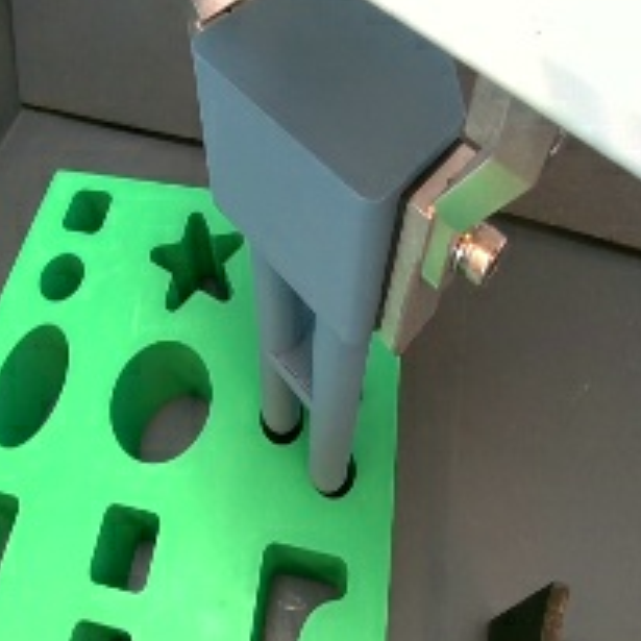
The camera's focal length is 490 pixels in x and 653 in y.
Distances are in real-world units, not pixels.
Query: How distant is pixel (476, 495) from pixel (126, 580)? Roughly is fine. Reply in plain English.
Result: Pixel (126, 580) and pixel (476, 495) sit about 197 millimetres from each other.
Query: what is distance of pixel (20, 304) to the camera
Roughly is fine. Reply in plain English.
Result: From where the picture was taken, pixel (20, 304) is about 268 millimetres away.
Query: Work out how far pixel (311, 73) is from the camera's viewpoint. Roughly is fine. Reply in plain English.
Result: The camera is separated from pixel (311, 73) by 133 millimetres.
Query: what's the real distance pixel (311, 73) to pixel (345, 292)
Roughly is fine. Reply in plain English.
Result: A string stretched from pixel (311, 73) to pixel (345, 292) would measure 46 millimetres.
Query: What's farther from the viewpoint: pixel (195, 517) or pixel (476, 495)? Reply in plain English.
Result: Of pixel (195, 517) and pixel (476, 495), the more distant from the viewpoint is pixel (476, 495).
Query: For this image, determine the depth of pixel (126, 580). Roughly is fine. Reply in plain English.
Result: The camera sees pixel (126, 580) at a depth of 253 millimetres.
